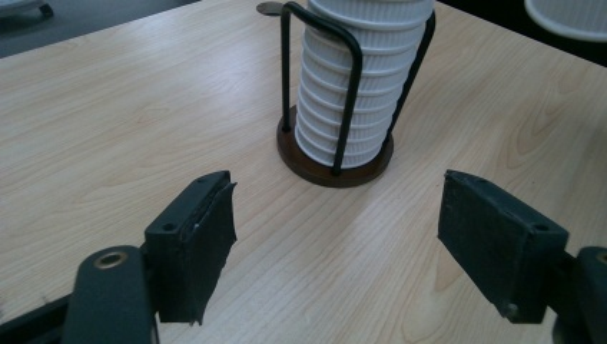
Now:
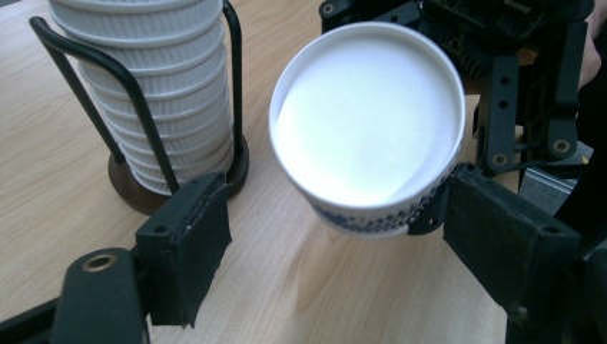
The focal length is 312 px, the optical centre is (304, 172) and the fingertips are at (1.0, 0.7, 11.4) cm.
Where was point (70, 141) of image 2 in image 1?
[244, 109]
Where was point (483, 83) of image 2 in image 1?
out of view
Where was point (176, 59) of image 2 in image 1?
[394, 43]
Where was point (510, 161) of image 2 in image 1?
out of view
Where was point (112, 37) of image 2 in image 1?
[358, 19]
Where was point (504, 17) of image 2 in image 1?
out of view
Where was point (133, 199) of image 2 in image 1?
[297, 164]
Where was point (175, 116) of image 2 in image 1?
[370, 94]
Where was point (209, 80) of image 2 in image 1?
[400, 70]
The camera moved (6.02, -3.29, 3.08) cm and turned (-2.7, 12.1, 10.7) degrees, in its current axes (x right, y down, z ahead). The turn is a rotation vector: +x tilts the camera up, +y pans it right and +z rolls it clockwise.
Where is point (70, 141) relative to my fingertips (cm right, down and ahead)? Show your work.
In image 1: (244, 109)
Lens distortion: small
With the camera's turn undone = (244, 109) rotated by (2.7, -12.1, -10.7) degrees = (158, 108)
Parallax in x = 158 - 70 = 88 px
Pixels from centre = 158 - 304 = -146 px
Depth = (focal length * move right - pixels from centre * move ahead) / parallax = (312 * 6.02 - (-146) * 3.08) / 88 = (1878.24 - (-449.68)) / 88 = 2327.92 / 88 = 26.5 cm
Right of the camera ≈ -20.1 cm
Down from the camera ≈ -2.7 cm
From the fingertips = (right, down, depth) - fingertips = (-20.1, -2.7, 26.5) - (1.0, 0.7, 11.4) = (-21.1, -3.4, 15.1) cm
Between the fingers? no
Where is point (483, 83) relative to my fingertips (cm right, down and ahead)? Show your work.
In image 1: out of view, so can't triangulate
Estimated depth ≈ 13.8 cm
Right of the camera = (x - centre x) * depth / focal length = (483 - 304) * 13.8 / 312 = 7.9 cm
Down from the camera = (y - centre y) * depth / focal length = (83 - 172) * 13.8 / 312 = -3.9 cm
From the fingertips = (right, down, depth) - fingertips = (7.9, -3.9, 13.8) - (1.0, 0.7, 11.4) = (6.9, -4.6, 2.4) cm
Between the fingers? no
